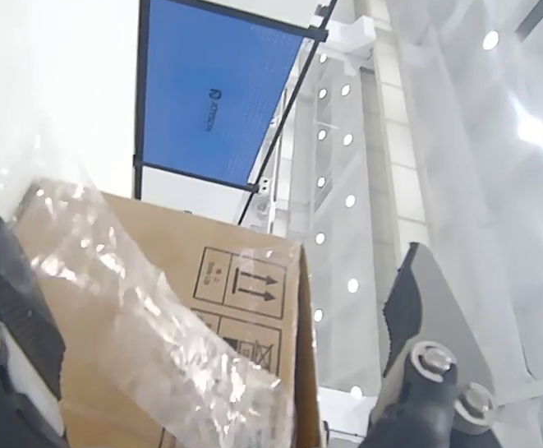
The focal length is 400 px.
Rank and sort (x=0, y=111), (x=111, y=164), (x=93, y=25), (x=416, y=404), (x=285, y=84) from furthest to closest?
(x=285, y=84), (x=111, y=164), (x=93, y=25), (x=0, y=111), (x=416, y=404)

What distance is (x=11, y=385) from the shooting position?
67mm

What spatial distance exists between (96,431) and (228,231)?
12.1 centimetres

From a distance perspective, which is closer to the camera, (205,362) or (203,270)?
(205,362)

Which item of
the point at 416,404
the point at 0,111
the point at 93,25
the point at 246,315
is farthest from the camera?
the point at 93,25

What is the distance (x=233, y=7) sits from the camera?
2.202m

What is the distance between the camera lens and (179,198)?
3562 millimetres

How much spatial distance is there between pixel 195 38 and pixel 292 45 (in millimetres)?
589

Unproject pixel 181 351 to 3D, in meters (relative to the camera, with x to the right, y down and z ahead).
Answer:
(-0.040, 0.057, 0.172)

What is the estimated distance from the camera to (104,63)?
0.934 feet

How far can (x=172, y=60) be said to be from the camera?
97.59 inches

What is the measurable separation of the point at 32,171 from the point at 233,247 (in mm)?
124

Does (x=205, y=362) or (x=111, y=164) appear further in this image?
(x=111, y=164)

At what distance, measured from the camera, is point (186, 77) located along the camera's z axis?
2.575 m

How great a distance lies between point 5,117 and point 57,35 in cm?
6.2

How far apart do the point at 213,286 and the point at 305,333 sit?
56mm

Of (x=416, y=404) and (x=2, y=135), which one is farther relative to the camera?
(x=2, y=135)

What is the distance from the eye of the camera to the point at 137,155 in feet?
10.447

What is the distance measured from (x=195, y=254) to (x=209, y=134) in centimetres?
284.5

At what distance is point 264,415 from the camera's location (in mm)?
177

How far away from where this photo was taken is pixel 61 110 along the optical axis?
0.226m

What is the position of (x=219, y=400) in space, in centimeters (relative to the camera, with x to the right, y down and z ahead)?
(-2.2, 7.8, 17.0)

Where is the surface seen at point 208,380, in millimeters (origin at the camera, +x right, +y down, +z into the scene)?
(-28, 70, 171)
